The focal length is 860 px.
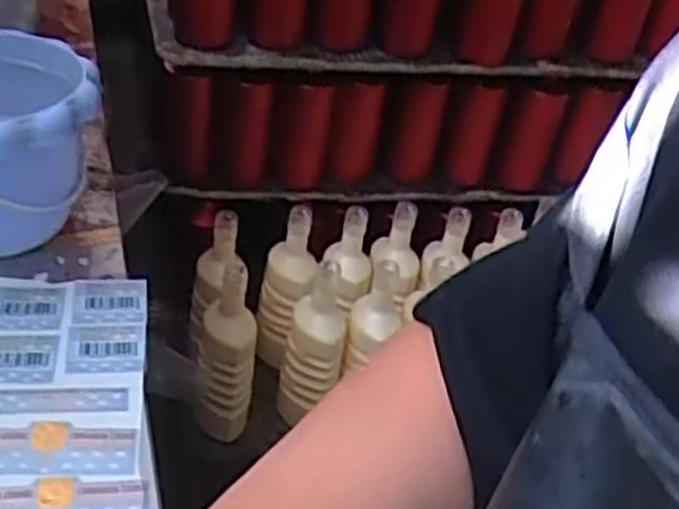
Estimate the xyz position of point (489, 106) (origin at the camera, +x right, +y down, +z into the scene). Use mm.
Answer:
(231, -229, 1366)

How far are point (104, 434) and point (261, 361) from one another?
0.896 meters

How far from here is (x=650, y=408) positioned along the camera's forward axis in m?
0.221

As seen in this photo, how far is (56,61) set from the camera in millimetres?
580

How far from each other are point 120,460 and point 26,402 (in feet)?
0.229

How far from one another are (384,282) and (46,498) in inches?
29.72

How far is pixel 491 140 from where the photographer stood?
140.7 centimetres

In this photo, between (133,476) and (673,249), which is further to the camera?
(133,476)

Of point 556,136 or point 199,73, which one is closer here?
point 199,73

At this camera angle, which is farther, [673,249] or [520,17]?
[520,17]

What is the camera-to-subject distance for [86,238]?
0.599m

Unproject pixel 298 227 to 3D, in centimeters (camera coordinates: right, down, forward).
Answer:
(-6.1, -3.9, 123.8)

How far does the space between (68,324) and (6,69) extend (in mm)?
201

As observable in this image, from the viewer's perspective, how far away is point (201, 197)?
4.293ft

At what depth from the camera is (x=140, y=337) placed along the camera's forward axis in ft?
1.713

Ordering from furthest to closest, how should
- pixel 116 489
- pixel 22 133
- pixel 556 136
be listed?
1. pixel 556 136
2. pixel 22 133
3. pixel 116 489

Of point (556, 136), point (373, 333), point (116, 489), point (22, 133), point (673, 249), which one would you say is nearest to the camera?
point (673, 249)

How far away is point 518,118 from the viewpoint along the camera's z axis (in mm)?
1411

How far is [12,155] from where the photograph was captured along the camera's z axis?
49.1 centimetres

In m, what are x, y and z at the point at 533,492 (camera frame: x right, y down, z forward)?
(0.053, 0.066, 0.240)

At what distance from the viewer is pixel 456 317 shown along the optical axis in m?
0.352

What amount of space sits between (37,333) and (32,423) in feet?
0.248

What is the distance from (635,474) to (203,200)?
1133mm
